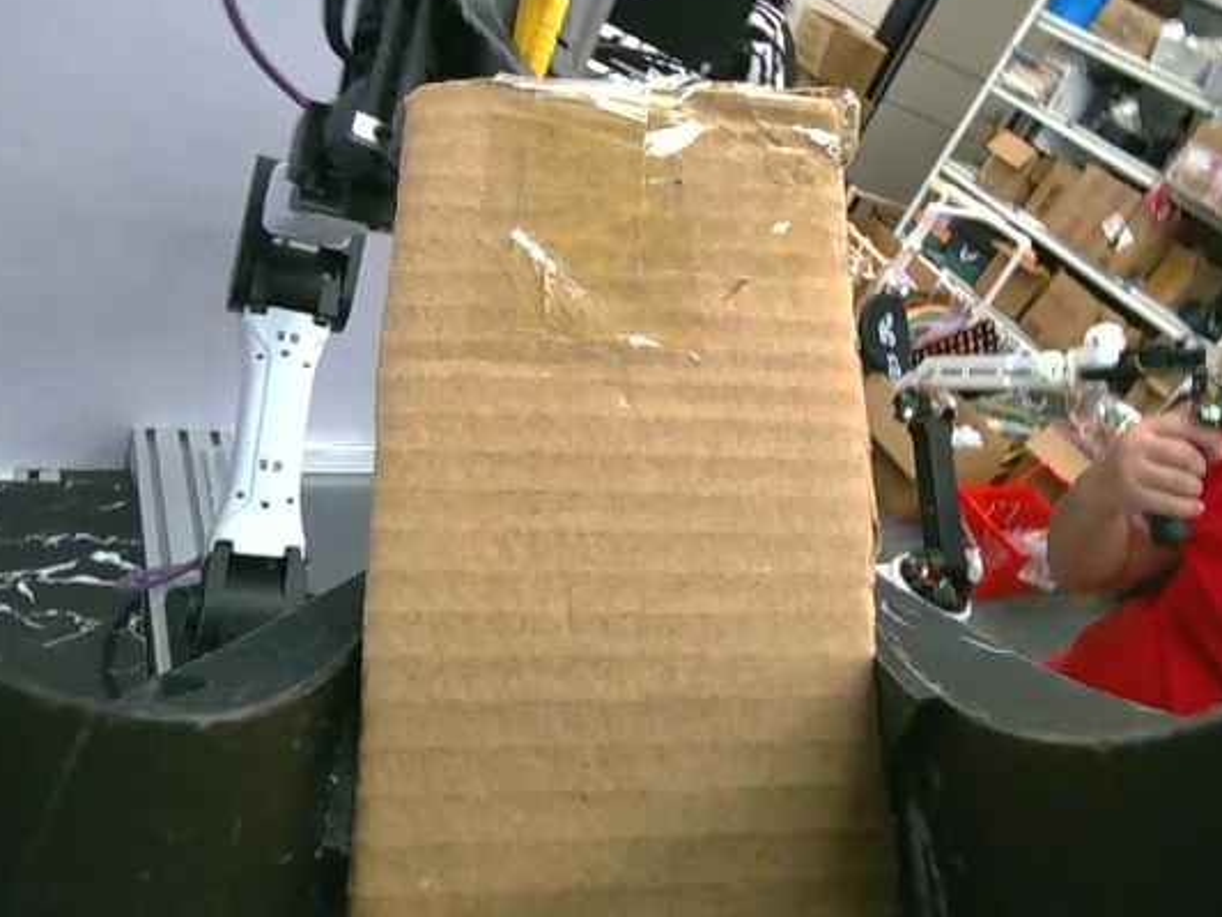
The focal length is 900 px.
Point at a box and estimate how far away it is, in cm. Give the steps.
Position in the image: (616, 738)
Endpoints: (373, 517), (871, 517)
Span in the image = 871 − 373 = 498 px
Actual span ≈ 5.1 cm
Distance = focal length × actual span ÷ span in the image = 900 × 5.1 ÷ 498 = 9.2 cm
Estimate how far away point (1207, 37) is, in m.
3.378
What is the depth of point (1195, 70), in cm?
334.1
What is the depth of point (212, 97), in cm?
72.5
